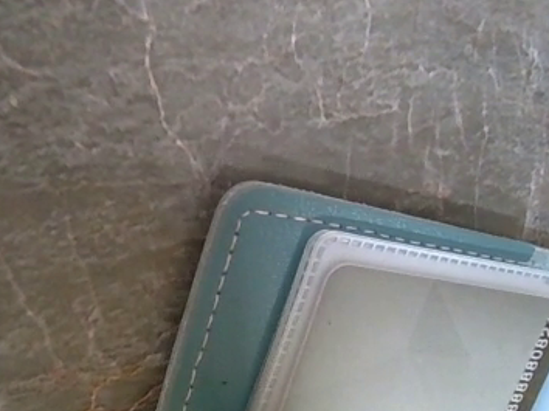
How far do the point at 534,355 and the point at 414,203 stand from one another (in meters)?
0.04

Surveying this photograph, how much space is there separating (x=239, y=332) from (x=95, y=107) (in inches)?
1.48

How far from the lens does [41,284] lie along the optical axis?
0.08m

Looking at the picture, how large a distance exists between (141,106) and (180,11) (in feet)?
0.04

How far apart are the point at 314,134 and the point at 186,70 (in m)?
0.02

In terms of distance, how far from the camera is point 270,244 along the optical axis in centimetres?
8.6

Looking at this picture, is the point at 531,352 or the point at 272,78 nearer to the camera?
the point at 272,78

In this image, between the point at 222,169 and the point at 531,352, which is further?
the point at 531,352

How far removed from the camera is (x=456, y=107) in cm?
9.6

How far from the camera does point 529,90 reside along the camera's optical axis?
3.99 inches

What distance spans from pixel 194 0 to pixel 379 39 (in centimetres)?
2.7

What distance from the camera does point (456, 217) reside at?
10.3 centimetres

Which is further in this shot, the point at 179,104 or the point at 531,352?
the point at 531,352

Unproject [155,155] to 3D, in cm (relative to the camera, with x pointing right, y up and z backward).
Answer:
(-1.5, 0.6, -7.9)

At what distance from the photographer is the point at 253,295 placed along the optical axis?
0.09m

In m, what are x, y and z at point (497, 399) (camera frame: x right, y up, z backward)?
(0.041, -0.036, -0.112)

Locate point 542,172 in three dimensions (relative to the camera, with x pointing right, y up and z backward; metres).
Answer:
(0.046, 0.005, -0.108)

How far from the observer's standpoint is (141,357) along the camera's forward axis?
87 millimetres

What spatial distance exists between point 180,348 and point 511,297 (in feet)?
0.19

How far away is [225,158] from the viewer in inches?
3.28

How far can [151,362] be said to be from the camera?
88 mm
